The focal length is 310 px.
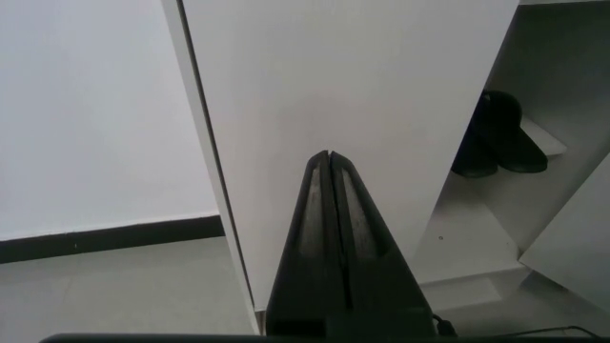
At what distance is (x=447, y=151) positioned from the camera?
30.5 cm

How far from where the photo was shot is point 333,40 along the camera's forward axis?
0.682ft

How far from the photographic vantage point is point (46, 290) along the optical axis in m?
0.69

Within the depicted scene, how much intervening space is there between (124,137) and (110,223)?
0.25 m

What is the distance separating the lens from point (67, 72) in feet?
1.58

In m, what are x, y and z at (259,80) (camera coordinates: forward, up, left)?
(0.215, 0.067, 0.031)

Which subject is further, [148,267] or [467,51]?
[148,267]

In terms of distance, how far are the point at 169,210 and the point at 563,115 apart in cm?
76.1

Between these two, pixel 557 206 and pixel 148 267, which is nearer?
pixel 557 206

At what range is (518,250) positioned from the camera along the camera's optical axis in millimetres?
581

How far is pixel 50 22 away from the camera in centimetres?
43.5

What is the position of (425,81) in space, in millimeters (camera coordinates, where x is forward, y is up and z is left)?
(245, 75, -96)

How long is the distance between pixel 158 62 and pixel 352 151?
38.2 cm

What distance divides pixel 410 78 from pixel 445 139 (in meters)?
0.09

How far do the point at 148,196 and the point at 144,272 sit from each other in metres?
0.18

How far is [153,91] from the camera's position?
1.709 ft

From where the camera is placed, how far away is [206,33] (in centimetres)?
18.7

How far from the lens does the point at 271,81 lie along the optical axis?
0.22 metres

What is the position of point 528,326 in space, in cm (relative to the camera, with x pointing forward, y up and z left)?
(62.6, -30.6, -45.7)

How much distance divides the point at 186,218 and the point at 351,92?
0.60 meters

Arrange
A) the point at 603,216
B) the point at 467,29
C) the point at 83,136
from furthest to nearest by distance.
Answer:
1. the point at 83,136
2. the point at 603,216
3. the point at 467,29

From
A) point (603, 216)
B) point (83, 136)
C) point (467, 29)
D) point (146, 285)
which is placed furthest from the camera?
point (146, 285)

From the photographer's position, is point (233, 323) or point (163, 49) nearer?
point (163, 49)
